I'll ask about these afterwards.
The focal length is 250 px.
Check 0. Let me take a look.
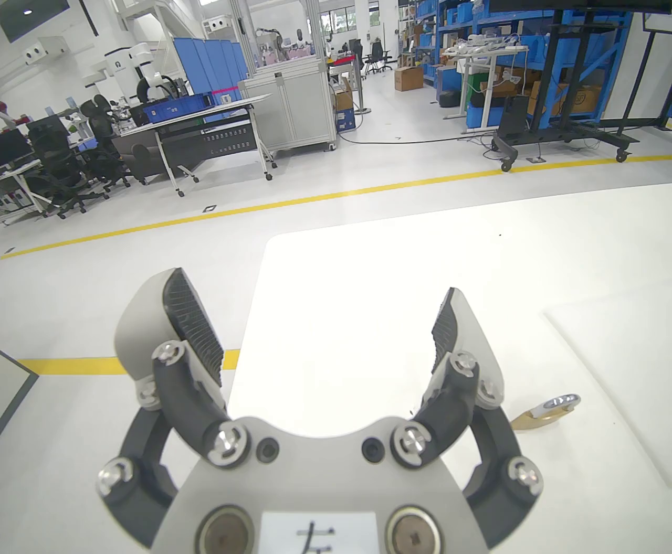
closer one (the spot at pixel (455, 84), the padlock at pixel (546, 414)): the padlock at pixel (546, 414)
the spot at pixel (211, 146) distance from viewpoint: 8.5 feet
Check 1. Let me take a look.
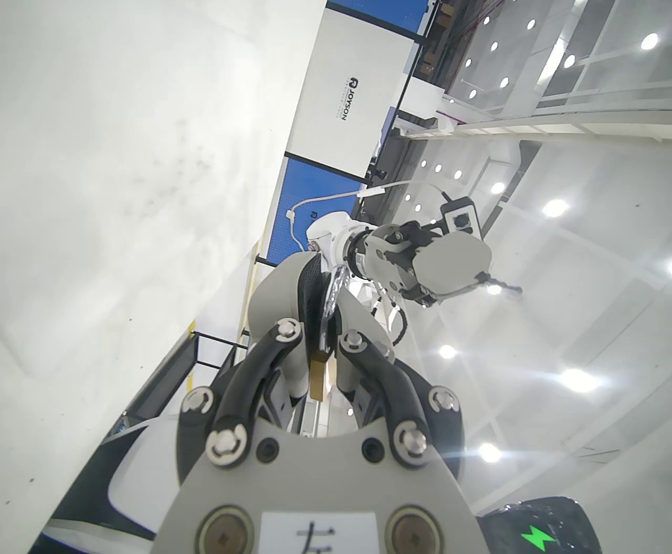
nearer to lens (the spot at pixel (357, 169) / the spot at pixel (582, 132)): the spot at pixel (357, 169)
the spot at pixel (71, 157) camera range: 0.4 feet
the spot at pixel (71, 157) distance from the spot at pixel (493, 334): 28.8 feet
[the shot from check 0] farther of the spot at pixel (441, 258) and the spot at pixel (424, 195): the spot at pixel (424, 195)
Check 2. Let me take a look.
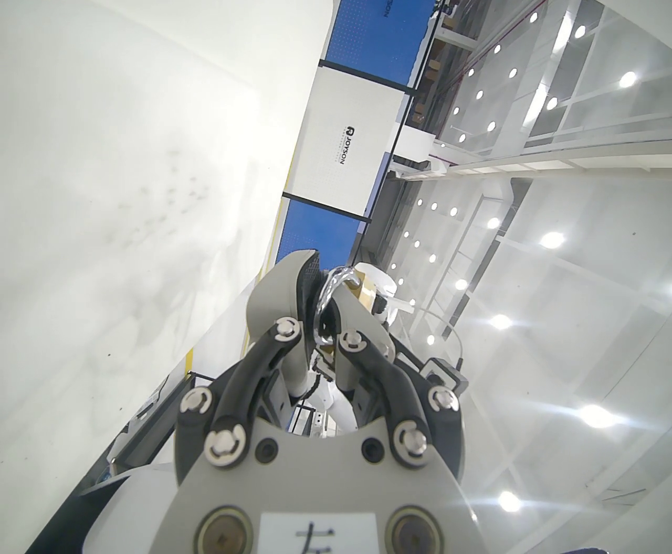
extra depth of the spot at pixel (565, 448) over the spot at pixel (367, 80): 8.4 feet
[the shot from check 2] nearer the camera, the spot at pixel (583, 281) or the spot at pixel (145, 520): the spot at pixel (145, 520)
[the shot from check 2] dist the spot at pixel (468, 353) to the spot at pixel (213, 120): 29.8 feet
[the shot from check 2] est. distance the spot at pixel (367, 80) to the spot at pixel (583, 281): 22.3 feet
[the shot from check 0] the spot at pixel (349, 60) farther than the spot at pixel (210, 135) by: 4.4 feet
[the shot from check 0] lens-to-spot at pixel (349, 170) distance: 8.0 feet
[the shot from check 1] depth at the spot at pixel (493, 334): 23.4 feet
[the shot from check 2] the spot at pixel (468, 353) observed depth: 25.3 feet
